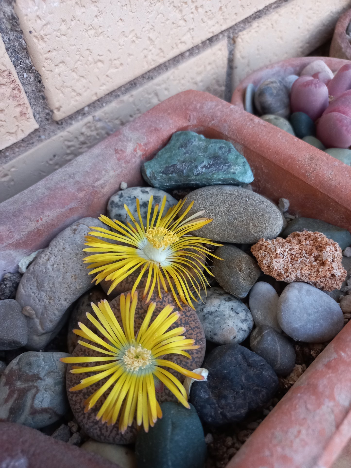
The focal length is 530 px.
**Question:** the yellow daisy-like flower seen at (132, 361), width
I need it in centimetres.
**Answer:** 3.5 cm

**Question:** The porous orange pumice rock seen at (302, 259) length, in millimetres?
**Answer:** Around 27 mm long.

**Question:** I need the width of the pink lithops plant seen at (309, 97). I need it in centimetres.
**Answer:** Probably around 1.6 cm.

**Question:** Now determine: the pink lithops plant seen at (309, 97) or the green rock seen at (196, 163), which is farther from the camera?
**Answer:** I think the pink lithops plant.

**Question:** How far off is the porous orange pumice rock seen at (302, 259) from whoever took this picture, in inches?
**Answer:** The camera is 5.8 in from the porous orange pumice rock seen at (302, 259).

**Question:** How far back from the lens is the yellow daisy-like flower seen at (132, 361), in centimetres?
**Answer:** The depth is 13.3 cm.

